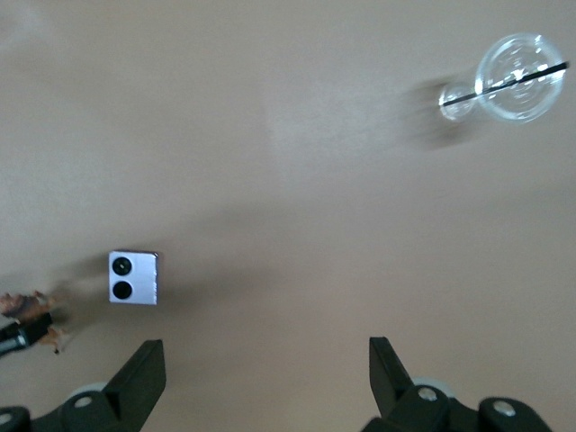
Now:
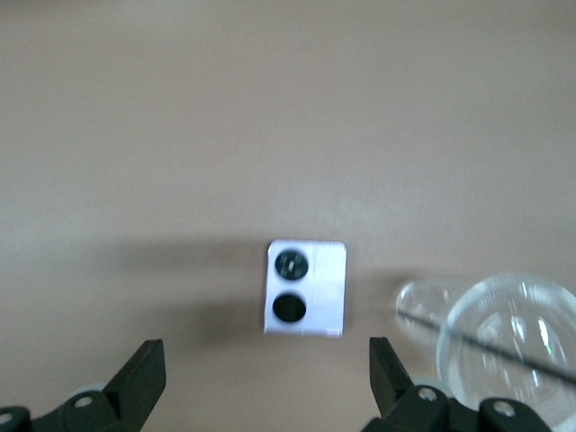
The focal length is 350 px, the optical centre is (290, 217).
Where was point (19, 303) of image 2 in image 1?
[207, 143]
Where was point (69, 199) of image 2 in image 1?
[223, 70]
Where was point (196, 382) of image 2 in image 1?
[326, 171]
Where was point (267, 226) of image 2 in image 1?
[355, 63]
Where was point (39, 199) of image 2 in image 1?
[203, 73]
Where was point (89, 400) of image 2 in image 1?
on the gripper
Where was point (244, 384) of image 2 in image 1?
[356, 168]
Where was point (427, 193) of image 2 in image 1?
[457, 21]
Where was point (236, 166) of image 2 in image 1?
[327, 26]
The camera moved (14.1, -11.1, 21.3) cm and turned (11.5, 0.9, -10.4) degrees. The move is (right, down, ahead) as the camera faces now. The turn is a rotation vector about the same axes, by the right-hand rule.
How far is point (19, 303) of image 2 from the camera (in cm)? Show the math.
Match in image 1: (207, 143)
Lens distortion: small
Without the rotation = (207, 143) rotated by (-11.5, -0.9, 10.4) degrees = (212, 200)
Disparity in x = 212 - 19 = 193 px
Pixels from centre = 212 - 290 = -78 px
Depth = (focal length × move right - pixels from centre × move ahead) / disparity = (350 × 14.1 - (-78) × 21.3) / 193 = (4935 - (-1661.4)) / 193 = 6596.4 / 193 = 34.2 cm
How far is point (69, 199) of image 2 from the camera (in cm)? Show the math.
Match in image 1: (223, 70)
Lens distortion: small
Without the rotation = (223, 70) rotated by (-11.5, -0.9, 10.4) degrees = (242, 137)
Disparity in x = 242 - 69 = 173 px
Pixels from centre = 242 - 290 = -48 px
Depth = (focal length × move right - pixels from centre × move ahead) / disparity = (350 × 14.1 - (-48) × 21.3) / 173 = (4935 - (-1022.4)) / 173 = 5957.4 / 173 = 34.4 cm
